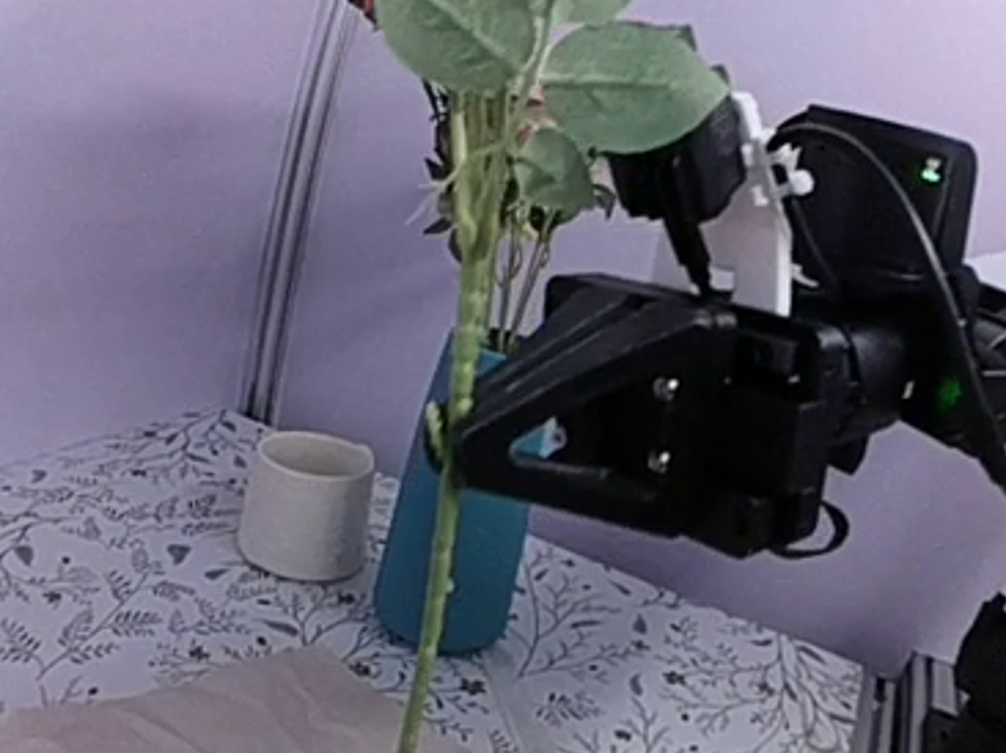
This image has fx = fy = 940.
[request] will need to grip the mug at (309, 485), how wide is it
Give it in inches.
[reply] About 3.6 inches, judging by the image.
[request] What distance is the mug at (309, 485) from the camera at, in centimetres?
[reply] It's roughly 64.4 centimetres from the lens.
